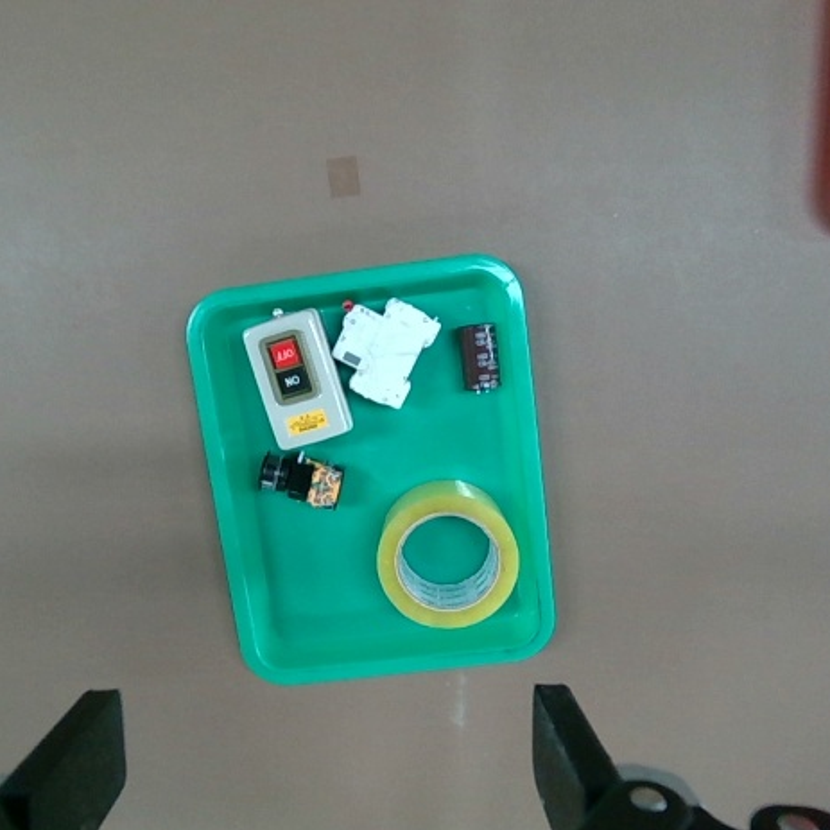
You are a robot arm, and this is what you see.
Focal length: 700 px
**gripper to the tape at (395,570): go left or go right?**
Right for the tape at (395,570).

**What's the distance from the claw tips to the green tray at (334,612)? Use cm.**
44.7 cm.

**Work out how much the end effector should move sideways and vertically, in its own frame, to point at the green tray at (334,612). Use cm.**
Move 2.6 cm to the left and 12.6 cm down.

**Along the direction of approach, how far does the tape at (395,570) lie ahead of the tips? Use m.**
Close to 0.371 m.

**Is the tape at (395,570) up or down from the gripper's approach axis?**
To aim directly at the tape at (395,570), the end effector must shift, in its own frame, down.

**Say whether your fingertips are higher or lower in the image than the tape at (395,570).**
In the image, the fingertips appear lower than the tape at (395,570).

